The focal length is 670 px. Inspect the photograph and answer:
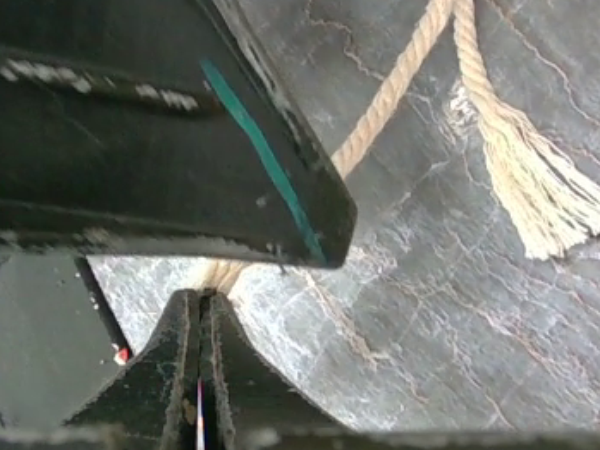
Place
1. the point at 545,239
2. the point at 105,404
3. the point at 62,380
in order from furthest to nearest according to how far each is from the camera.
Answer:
the point at 62,380
the point at 545,239
the point at 105,404

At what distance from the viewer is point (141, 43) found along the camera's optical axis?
3.79 inches

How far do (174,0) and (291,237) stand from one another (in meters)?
0.044

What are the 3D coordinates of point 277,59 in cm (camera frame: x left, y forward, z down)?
(0.8, 21.8, -5.4)

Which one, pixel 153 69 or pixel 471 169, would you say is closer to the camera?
pixel 153 69

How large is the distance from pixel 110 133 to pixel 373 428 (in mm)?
139

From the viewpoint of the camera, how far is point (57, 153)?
0.309ft

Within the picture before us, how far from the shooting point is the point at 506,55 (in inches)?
7.68

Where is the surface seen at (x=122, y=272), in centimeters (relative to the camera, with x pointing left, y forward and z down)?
(6.3, 23.5, 1.7)

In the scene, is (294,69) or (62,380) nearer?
(294,69)

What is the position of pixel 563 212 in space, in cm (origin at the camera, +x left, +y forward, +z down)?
(-6.9, 18.9, -0.3)

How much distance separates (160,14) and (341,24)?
0.404ft

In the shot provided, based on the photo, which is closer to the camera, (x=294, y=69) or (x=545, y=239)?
(x=545, y=239)

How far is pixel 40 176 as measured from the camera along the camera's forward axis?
9.4 centimetres

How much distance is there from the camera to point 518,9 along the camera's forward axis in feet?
0.638

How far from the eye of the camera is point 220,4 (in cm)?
9.8

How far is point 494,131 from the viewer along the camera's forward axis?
0.195 m

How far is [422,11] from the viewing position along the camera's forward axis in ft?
0.666

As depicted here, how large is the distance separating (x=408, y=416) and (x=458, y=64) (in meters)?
0.103

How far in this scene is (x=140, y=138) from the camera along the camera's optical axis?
10.0 cm

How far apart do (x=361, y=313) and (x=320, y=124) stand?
2.34 inches

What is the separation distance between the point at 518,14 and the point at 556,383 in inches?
3.98

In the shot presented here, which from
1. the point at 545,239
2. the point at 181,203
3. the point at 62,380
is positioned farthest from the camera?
the point at 62,380
